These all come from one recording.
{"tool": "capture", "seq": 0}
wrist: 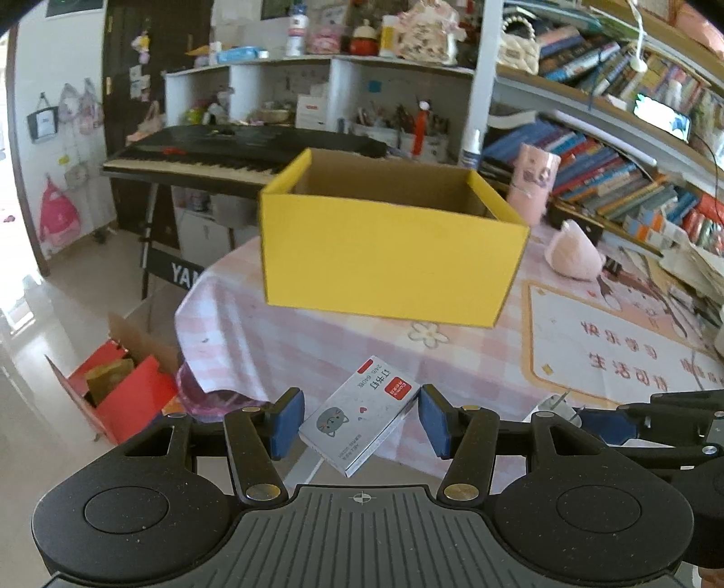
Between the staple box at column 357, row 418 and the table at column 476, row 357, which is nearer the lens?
The staple box.
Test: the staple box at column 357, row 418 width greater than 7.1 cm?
Nope.
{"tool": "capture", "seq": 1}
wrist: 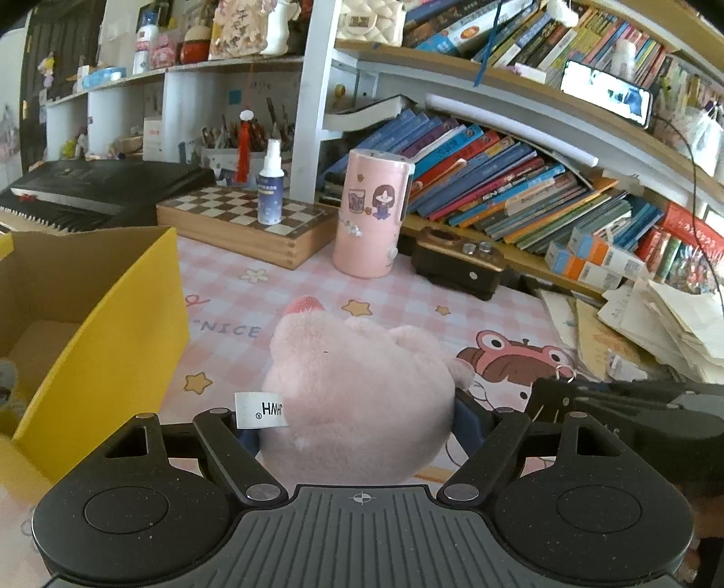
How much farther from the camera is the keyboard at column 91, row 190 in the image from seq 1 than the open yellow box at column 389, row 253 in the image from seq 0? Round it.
24 cm.
